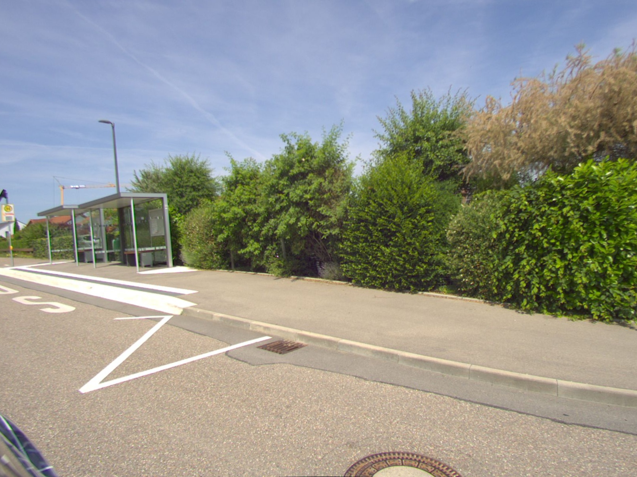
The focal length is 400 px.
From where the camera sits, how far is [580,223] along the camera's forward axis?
5.61 metres

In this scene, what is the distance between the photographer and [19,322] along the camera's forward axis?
7.32 metres

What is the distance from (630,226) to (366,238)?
15.0 feet

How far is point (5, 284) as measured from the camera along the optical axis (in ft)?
48.0

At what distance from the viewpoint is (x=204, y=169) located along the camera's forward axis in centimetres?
1704

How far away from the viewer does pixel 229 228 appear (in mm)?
11594

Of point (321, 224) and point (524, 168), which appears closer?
point (524, 168)

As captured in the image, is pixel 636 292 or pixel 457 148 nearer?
pixel 636 292

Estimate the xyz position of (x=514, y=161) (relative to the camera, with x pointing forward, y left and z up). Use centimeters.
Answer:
(710, -356, 136)

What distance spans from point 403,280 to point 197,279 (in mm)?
5780

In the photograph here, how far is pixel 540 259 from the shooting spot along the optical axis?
6.09 m

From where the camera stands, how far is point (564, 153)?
6.20 metres

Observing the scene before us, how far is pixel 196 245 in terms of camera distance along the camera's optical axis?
13.5 metres

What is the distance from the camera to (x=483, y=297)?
23.7 ft

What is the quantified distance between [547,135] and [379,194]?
3266mm

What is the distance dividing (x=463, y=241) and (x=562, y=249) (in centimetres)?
167

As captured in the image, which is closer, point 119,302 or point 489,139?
point 489,139

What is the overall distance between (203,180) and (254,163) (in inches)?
181

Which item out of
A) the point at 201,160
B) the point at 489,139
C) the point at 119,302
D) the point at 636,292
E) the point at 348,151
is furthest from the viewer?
the point at 201,160

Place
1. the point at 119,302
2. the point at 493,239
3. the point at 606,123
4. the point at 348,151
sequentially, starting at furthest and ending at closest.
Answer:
the point at 348,151 > the point at 119,302 > the point at 493,239 > the point at 606,123

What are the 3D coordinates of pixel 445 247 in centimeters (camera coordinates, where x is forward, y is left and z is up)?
(818, -264, -18)

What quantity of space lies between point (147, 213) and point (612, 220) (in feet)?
47.7

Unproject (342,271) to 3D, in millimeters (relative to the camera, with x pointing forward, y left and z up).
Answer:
(9435, -585, -766)
